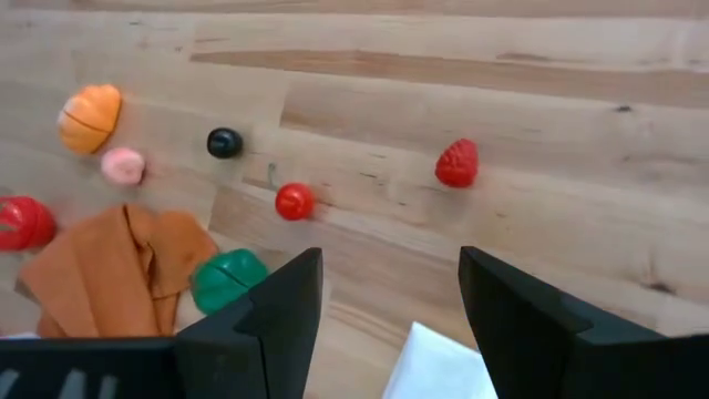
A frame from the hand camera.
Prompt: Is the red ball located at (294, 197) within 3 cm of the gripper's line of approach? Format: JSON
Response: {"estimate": false}

